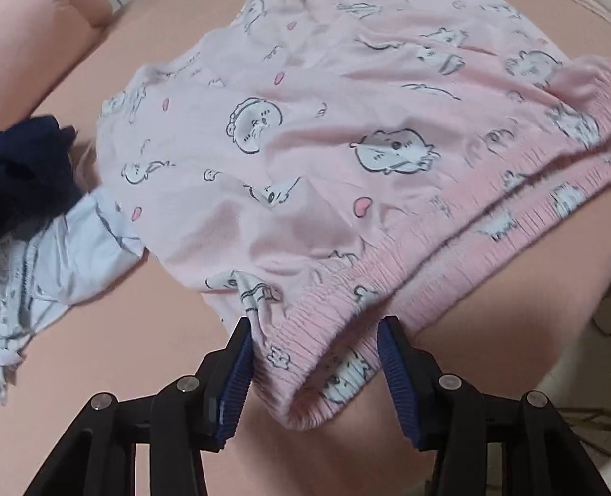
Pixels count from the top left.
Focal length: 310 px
<question>What's the depth to the surface at (433, 70)?
A: 153 millimetres B: 93 millimetres</question>
<answer>A</answer>
<question>how far away is the surface at (433, 70) from the surface at (379, 73)
A: 9 millimetres B: 34 millimetres C: 18 millimetres</question>
<answer>B</answer>
<question>Can you see whether the surface at (127, 196) or the surface at (310, 228) is farther from the camera?
A: the surface at (310, 228) B: the surface at (127, 196)</question>
<answer>B</answer>
<question>Which is closer: the surface at (356, 206), the surface at (112, 184)?
A: the surface at (356, 206) B: the surface at (112, 184)</question>
<answer>A</answer>
<question>What's farther from the viewpoint: the surface at (258, 377) or the surface at (379, 73)?
A: the surface at (258, 377) B: the surface at (379, 73)</question>
<answer>B</answer>
<question>Straight-line distance, the surface at (310, 228) to the surface at (356, 206)?
A: 23 millimetres B: 47 millimetres</question>
<answer>A</answer>
<question>I'm wondering how far the surface at (112, 184) is from the surface at (127, 196).
A: 34 millimetres B: 19 millimetres</question>
<answer>A</answer>
